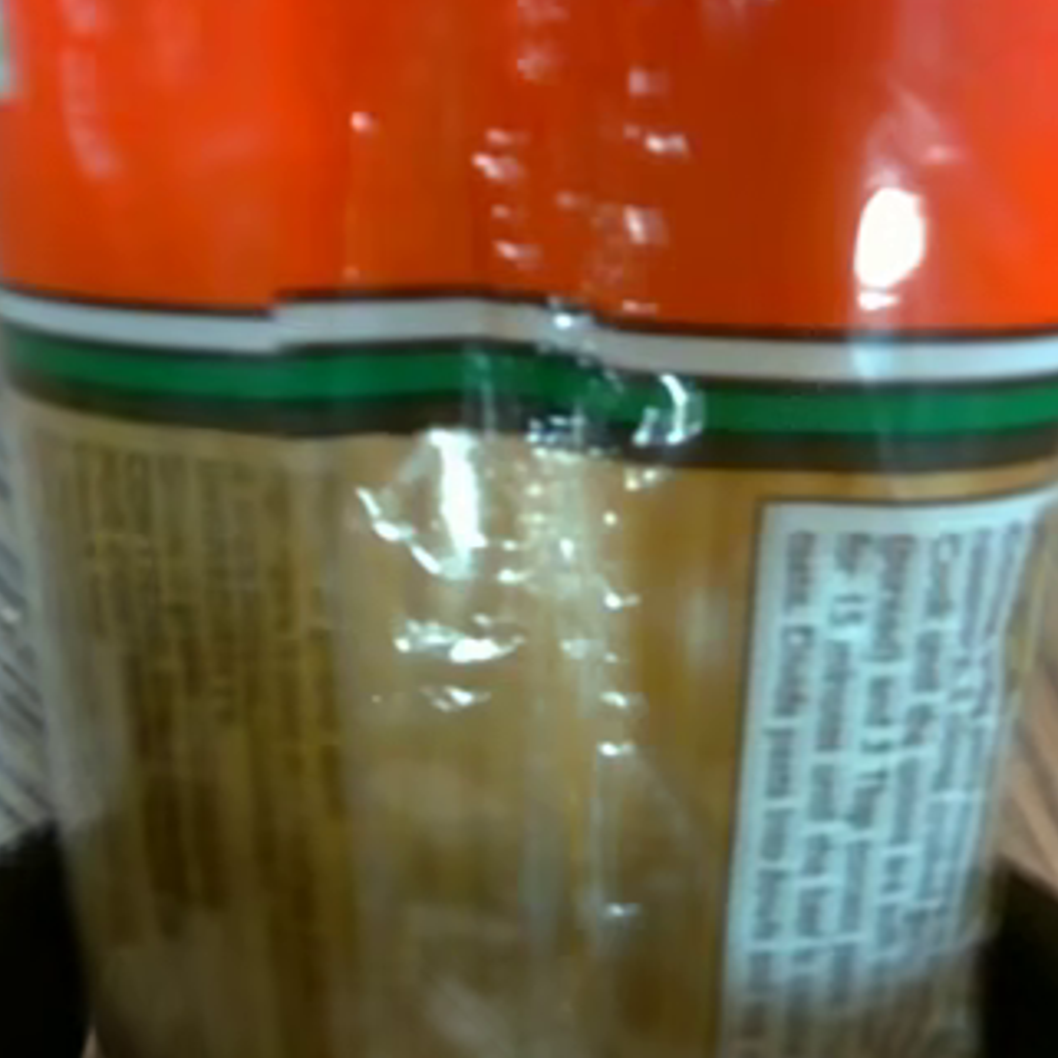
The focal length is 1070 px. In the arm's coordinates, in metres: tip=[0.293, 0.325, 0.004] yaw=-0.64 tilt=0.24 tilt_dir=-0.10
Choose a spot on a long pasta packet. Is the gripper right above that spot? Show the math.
Long pasta packet: at (558, 225)
Where the gripper would land: (484, 813)
Gap right in the image ~ -0.003 m
Gap up in the image ~ 0.058 m
Image right, in the arm's axes = (cos(yaw), sin(yaw)) = (cos(-0.64), sin(-0.64)) = (0.802, -0.597)
Image up, in the arm's axes = (-sin(yaw), cos(yaw)) = (0.597, 0.802)
Move = gap right * image right + gap up * image up = -0.003 * (0.802, -0.597) + 0.058 * (0.597, 0.802) = (0.032, 0.048) m
New position = tip + move = (0.293, 0.325) + (0.032, 0.048) = (0.325, 0.373) m
Distance to move = sqrt(0.032**2 + 0.048**2) = 0.058 m
Lined up (within 0.02 m)? 0.058 >= 0.02, so no
